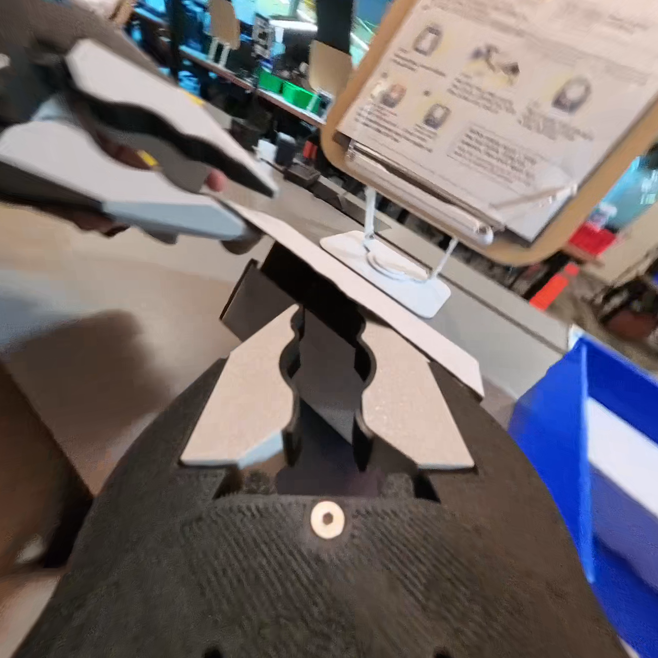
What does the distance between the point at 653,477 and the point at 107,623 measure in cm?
36.8

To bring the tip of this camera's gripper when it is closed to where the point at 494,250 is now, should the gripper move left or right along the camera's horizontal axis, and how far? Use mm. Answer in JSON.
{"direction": "right", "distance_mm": 196}

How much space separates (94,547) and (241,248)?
0.479ft

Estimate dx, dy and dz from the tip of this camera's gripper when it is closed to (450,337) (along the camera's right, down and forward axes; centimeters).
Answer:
(17.5, 2.6, 24.7)

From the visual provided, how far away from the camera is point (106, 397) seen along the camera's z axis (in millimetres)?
180

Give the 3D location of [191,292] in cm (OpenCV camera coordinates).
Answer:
(-13.9, -3.7, 27.8)

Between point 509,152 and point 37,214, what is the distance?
50.1cm

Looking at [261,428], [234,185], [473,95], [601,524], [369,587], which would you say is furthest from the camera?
[234,185]

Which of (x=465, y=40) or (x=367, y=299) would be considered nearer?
(x=367, y=299)

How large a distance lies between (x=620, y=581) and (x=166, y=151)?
435 mm

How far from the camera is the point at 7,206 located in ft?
0.886

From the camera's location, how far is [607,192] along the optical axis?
0.286 m

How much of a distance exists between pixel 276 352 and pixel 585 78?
431 millimetres

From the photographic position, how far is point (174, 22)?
3.856 ft

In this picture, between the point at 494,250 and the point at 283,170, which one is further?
the point at 283,170

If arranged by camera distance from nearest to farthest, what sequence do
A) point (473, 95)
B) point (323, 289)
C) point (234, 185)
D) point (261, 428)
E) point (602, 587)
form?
point (261, 428)
point (323, 289)
point (602, 587)
point (473, 95)
point (234, 185)

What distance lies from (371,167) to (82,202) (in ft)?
1.045

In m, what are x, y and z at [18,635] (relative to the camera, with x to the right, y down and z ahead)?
(-0.171, 0.169, 0.152)

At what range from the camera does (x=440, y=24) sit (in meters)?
0.330

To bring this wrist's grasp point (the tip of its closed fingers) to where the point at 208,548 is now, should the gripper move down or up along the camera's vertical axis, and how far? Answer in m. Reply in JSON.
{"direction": "down", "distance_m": 0.051}

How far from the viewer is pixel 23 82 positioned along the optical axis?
117 mm

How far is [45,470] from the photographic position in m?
0.207

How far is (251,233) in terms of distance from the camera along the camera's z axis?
5.73 inches

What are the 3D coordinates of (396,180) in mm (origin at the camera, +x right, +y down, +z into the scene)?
(83, -183, 340)

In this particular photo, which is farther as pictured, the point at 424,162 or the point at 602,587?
the point at 424,162

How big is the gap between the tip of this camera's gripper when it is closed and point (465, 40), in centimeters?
39.6

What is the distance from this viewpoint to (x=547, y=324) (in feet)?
1.906
